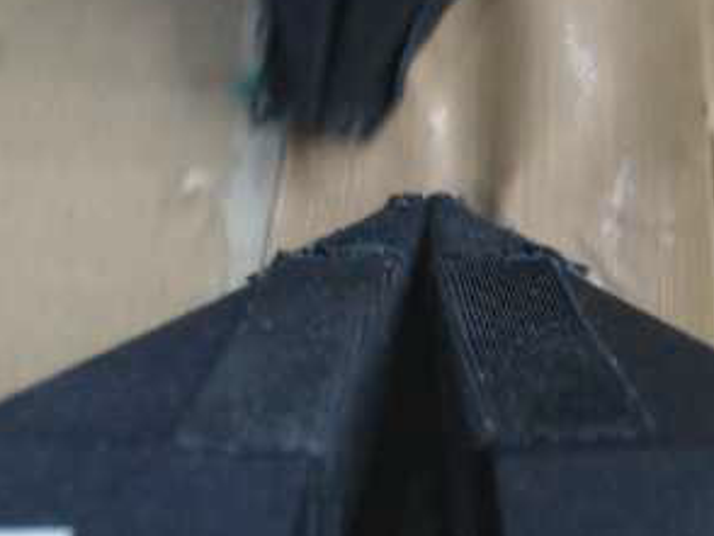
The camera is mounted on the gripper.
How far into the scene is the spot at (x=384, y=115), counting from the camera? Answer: Close to 0.156 m.
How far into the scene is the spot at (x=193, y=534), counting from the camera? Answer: Close to 0.070 m.
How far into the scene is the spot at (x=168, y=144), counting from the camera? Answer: Close to 0.149 m.
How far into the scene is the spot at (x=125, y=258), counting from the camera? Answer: Close to 0.143 m.
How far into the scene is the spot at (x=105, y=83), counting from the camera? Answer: Close to 0.152 m.
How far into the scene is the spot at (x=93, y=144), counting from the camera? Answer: Close to 0.149 m.
